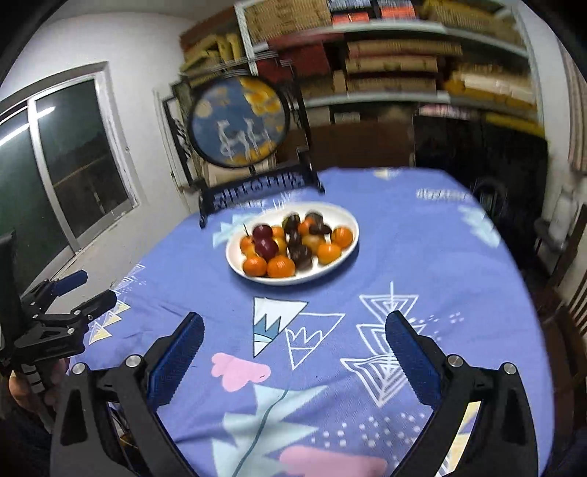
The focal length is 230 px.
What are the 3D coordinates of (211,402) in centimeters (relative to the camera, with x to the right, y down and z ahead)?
(-10.1, 18.4, 21.3)

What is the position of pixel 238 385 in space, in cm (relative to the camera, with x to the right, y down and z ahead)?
(-6.9, 16.5, 23.3)

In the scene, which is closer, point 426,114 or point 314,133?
point 426,114

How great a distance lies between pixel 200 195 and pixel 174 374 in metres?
0.66

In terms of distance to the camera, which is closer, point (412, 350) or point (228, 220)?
point (412, 350)

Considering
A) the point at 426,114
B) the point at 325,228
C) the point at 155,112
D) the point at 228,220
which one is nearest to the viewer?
the point at 325,228

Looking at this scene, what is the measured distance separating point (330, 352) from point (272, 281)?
135 mm

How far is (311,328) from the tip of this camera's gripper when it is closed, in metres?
0.18

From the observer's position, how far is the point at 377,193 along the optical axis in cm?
58.7

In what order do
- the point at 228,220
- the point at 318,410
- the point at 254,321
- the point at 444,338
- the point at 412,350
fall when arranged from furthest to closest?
the point at 228,220 → the point at 254,321 → the point at 444,338 → the point at 318,410 → the point at 412,350

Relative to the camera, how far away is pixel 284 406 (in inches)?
7.56

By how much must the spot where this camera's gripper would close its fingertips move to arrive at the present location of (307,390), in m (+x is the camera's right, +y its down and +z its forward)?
(0.013, 0.115, 0.080)

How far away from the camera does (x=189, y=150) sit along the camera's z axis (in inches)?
23.11

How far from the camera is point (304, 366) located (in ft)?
0.81

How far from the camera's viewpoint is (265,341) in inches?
11.28

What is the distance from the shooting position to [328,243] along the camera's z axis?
415mm

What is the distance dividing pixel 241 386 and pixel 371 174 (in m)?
0.74

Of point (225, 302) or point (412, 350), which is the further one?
point (225, 302)

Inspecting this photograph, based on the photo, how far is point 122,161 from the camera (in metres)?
1.09

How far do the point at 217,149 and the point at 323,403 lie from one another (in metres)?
0.67

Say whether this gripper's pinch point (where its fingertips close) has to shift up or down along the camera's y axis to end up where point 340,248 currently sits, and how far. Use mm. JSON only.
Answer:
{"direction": "up", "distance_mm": 39}

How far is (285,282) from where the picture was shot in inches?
13.46

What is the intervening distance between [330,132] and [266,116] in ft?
2.53

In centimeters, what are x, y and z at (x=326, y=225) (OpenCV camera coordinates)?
(5.5, -4.2, 39.4)

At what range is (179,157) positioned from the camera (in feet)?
1.92

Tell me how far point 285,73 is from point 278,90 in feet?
2.22

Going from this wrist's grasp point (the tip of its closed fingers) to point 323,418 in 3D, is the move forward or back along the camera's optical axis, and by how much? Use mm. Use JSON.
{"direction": "forward", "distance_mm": 49}
